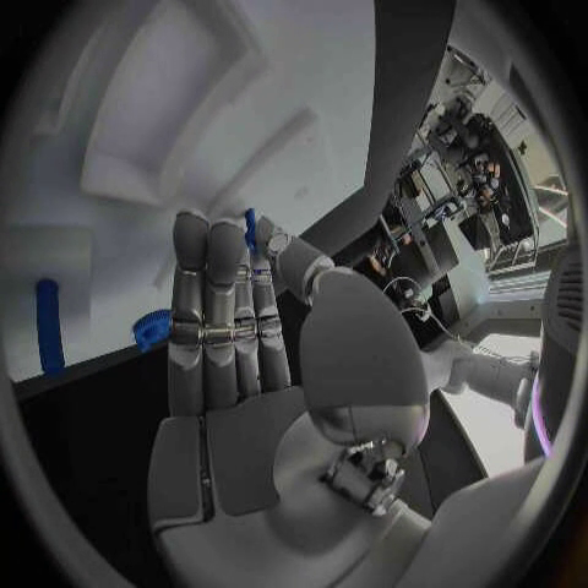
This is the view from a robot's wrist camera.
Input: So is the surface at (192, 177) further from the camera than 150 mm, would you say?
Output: No.
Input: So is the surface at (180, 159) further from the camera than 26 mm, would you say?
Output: Yes.
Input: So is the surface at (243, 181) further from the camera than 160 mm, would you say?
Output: No.
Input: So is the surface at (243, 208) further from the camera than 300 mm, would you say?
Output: No.
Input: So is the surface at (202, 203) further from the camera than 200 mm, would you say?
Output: No.
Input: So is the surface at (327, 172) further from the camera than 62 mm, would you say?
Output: Yes.
